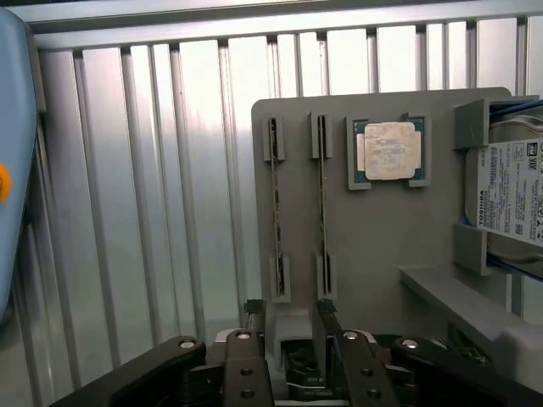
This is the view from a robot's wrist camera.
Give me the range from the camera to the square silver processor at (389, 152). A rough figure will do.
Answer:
26 centimetres
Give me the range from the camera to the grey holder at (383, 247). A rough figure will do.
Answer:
28 centimetres
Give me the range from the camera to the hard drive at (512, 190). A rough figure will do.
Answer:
21 centimetres
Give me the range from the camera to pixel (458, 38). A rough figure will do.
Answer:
27 centimetres
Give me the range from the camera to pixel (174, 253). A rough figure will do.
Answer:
29 centimetres
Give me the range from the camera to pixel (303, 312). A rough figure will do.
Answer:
28 centimetres
